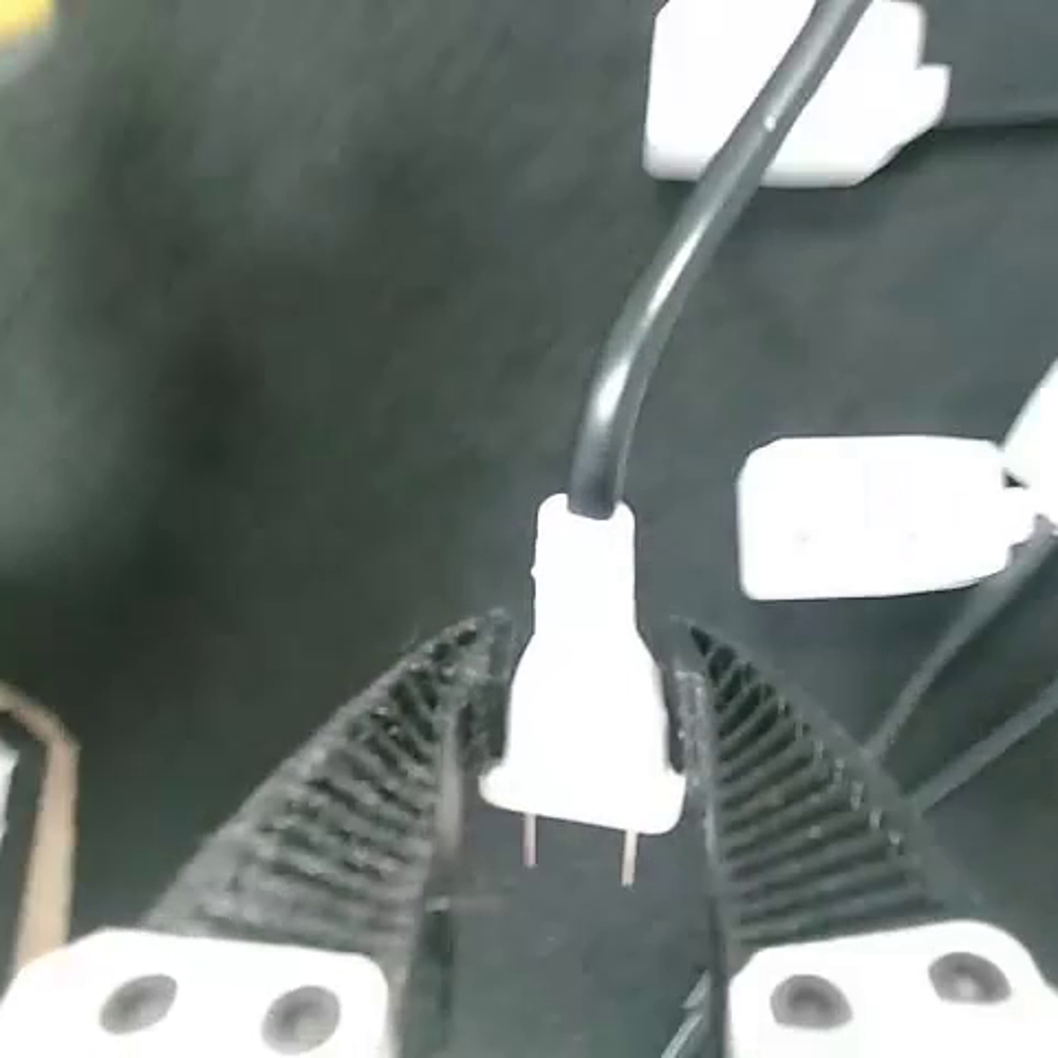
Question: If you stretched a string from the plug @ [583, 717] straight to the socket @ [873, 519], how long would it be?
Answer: Approximately 8.9 cm.

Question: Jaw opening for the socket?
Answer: 3.1 cm or so.

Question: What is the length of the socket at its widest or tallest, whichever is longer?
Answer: Estimated 5.6 cm.

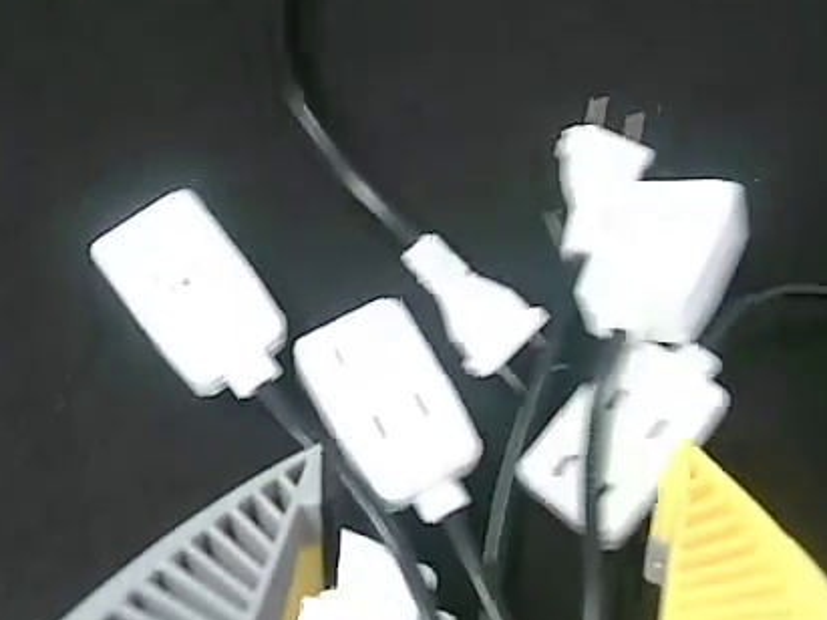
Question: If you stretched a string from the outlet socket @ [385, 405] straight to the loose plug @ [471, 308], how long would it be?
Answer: Approximately 3.7 cm.

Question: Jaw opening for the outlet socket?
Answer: 3.2 cm or so.

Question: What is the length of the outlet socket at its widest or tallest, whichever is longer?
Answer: Estimated 5.6 cm.

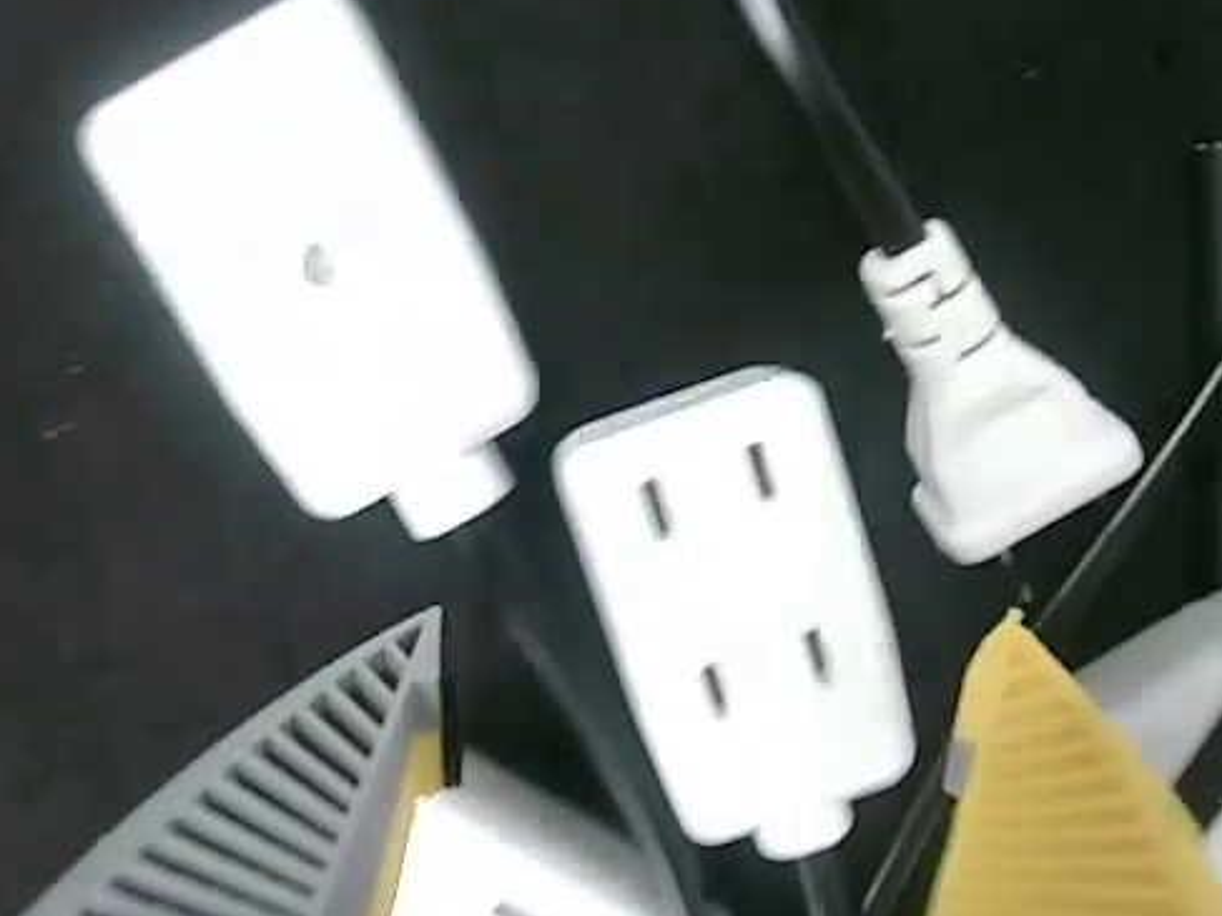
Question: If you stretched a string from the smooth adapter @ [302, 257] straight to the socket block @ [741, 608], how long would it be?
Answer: Approximately 5.5 cm.

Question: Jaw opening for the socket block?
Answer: 2.8 cm or so.

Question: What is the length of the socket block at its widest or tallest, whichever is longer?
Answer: Estimated 5.1 cm.

